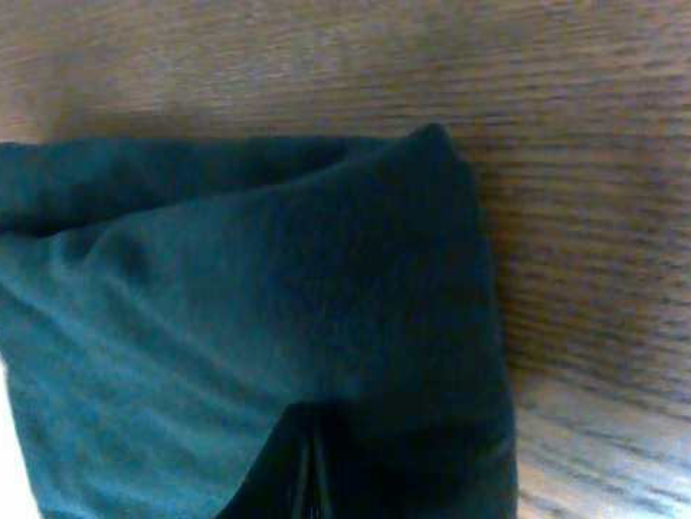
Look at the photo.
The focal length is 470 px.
Operator: Which is further into the scene, the spot at pixel (684, 287) or the spot at pixel (72, 313)?
Robot: The spot at pixel (72, 313) is more distant.
Operator: Depth comparison between the spot at pixel (577, 71) and the spot at pixel (291, 48): which is farther?
Robot: It's the spot at pixel (291, 48).
Operator: Please estimate how far the spot at pixel (487, 404) lies from the spot at pixel (577, 71). No need to be exact.
Robot: About 58 mm, straight-line.
Operator: What is the distance between the camera and the spot at pixel (673, 316)? No need to be exact.
Robot: Roughly 76 mm.
Operator: Which one is deeper in the image, the spot at pixel (487, 404) or the spot at pixel (3, 166)?
Robot: The spot at pixel (3, 166), by depth.
